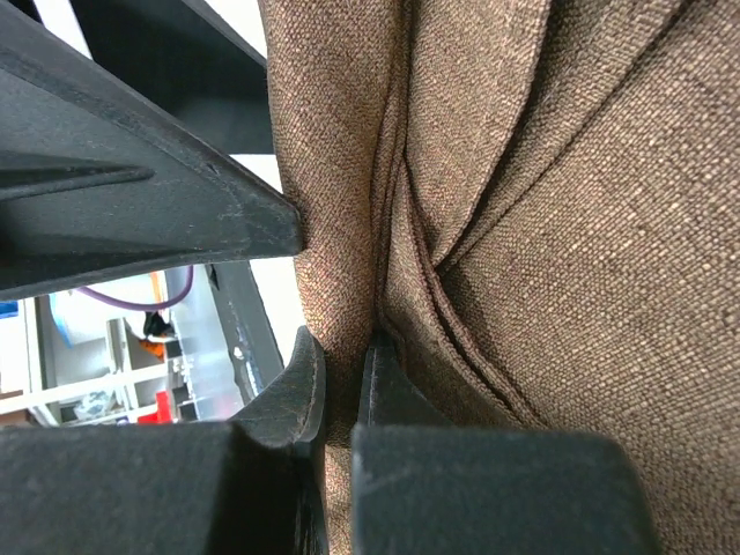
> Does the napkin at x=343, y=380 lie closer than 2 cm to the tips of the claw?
No.
